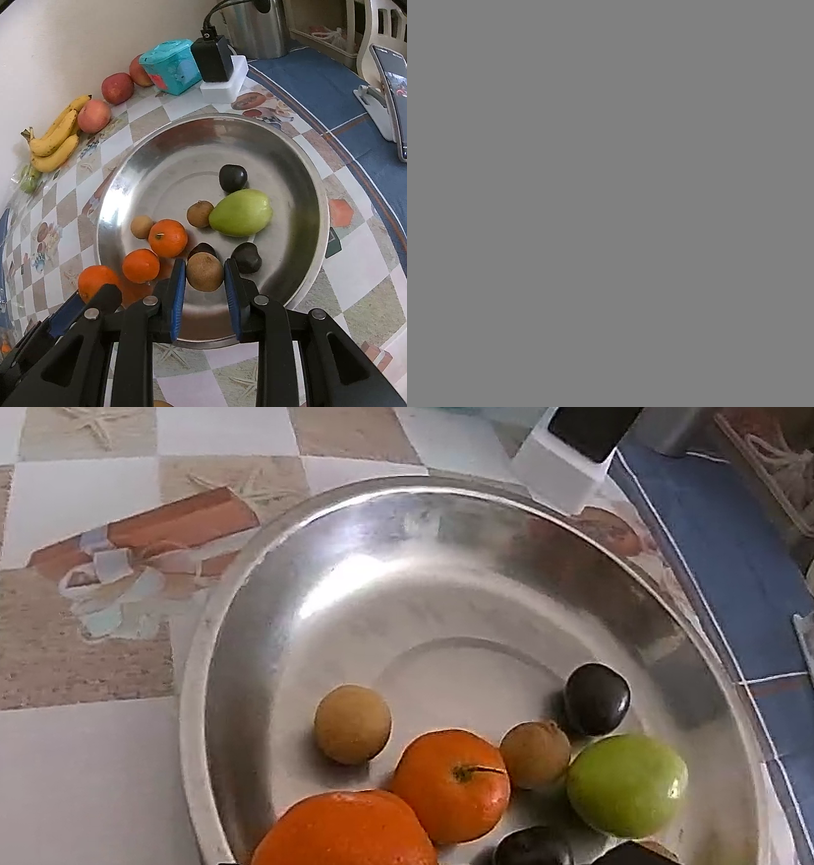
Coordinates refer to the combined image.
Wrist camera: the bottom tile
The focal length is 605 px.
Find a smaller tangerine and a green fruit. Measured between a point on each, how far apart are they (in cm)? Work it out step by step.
Smaller tangerine: pixel (451, 785), depth ≈ 18.0 cm
Green fruit: pixel (628, 785), depth ≈ 19.5 cm
Difference across the image ≈ 6.8 cm
Depth difference = 19.5 − 18.0 = 1.5 cm
Total distance = √(difference across the image² + depth difference²) = √(6.8² + 1.5²) = 7.0 cm
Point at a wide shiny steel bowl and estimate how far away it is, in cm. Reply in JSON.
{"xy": [229, 618], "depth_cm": 18.4}
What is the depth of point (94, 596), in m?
0.209
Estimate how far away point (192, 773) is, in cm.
15.7
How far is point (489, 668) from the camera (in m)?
0.243
